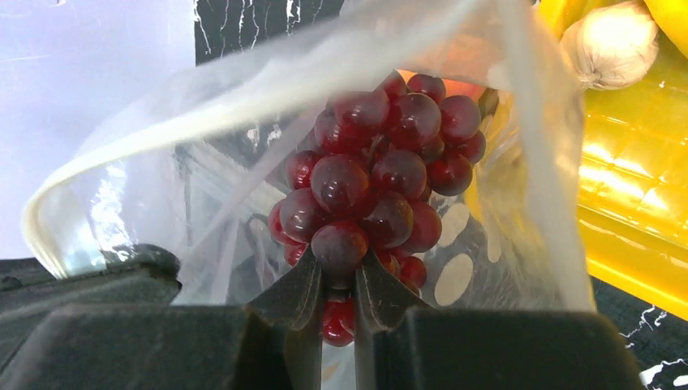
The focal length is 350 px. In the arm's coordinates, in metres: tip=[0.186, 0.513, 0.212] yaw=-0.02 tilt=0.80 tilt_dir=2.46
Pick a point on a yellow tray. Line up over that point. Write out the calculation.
Yellow tray: at (634, 170)
Going straight down, the gripper lands at: (478, 146)
Offset right in the image ≈ 0.102 m
Offset up in the image ≈ 0.001 m
Image right, in the arm's axes = (cos(yaw), sin(yaw)) = (cos(-0.02), sin(-0.02)) = (1.000, -0.020)
Image up, in the arm's axes = (-sin(yaw), cos(yaw)) = (0.020, 1.000)
Move = offset right × image right + offset up × image up = 0.102 × (1.000, -0.020) + 0.001 × (0.020, 1.000) = (0.102, -0.001) m
Goal = tip + move = (0.186, 0.513) + (0.102, -0.001) = (0.288, 0.512) m
Length of the move = √(0.102² + (-0.001)²) = 0.102 m
Lined up before moving (within 0.02 m)? 0.102 ≥ 0.02, so no
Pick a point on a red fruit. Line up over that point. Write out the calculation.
Red fruit: at (450, 171)
Going straight down, the gripper lands at: (478, 146)
Offset right in the image ≈ 0.036 m (as if seen from straight overhead; perspective puts the point's pixel left of the landing spot)
Offset up in the image ≈ 0.028 m (as if seen from straight overhead; perspective puts the point's pixel below the landing spot)
Image right, in the arm's axes = (cos(yaw), sin(yaw)) = (cos(-0.02), sin(-0.02)) = (1.000, -0.020)
Image up, in the arm's axes = (-sin(yaw), cos(yaw)) = (0.020, 1.000)
Move = offset right × image right + offset up × image up = 0.036 × (1.000, -0.020) + 0.028 × (0.020, 1.000) = (0.037, 0.027) m
Goal = tip + move = (0.186, 0.513) + (0.037, 0.027) = (0.223, 0.540) m
Length of the move = √(0.037² + 0.027²) = 0.046 m
Lined up before moving (within 0.02 m)? 0.046 ≥ 0.02, so no
